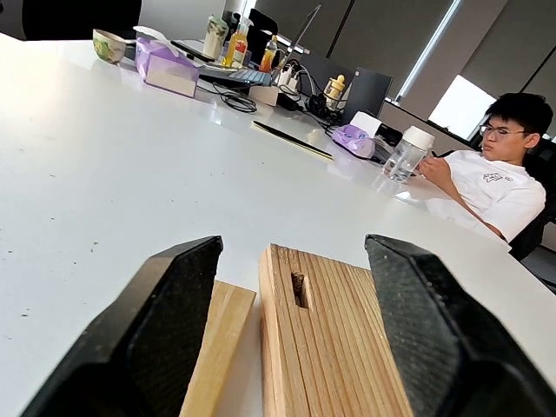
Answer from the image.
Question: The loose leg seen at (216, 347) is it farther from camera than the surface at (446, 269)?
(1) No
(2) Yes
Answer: (2) Yes

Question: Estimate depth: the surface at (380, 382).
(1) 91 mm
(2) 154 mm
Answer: (2) 154 mm

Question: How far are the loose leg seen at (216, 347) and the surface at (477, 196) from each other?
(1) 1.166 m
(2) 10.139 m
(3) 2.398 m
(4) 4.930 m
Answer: (1) 1.166 m

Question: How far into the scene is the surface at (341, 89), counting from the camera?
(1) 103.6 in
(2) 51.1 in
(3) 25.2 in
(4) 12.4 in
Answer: (2) 51.1 in

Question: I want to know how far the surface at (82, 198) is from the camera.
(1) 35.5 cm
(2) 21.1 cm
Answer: (2) 21.1 cm

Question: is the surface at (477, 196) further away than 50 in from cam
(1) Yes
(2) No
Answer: (2) No

